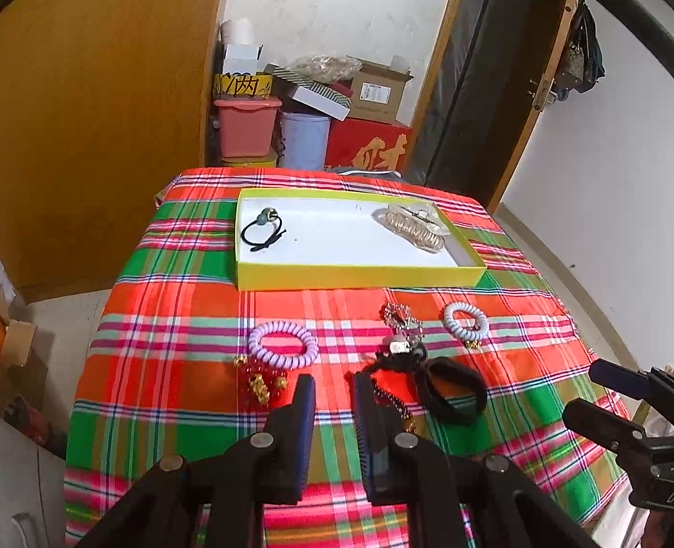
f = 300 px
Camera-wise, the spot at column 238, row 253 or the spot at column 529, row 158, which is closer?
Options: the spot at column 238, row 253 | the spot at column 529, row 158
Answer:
the spot at column 238, row 253
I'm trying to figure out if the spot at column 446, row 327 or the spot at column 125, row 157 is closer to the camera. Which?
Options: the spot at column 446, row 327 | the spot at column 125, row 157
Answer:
the spot at column 446, row 327
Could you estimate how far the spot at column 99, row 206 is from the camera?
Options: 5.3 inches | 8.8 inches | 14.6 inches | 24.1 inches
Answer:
24.1 inches
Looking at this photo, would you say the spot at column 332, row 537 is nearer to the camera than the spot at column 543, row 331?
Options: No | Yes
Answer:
Yes
